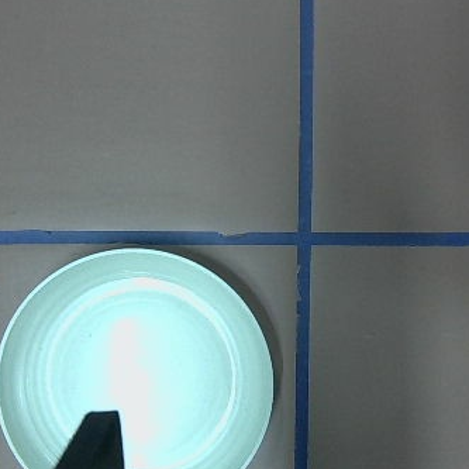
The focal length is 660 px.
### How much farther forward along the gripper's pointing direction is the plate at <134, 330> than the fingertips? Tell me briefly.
Approximately 0.313 metres.

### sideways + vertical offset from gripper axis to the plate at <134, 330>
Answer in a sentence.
Move the gripper 0.119 metres left and 0.071 metres down.

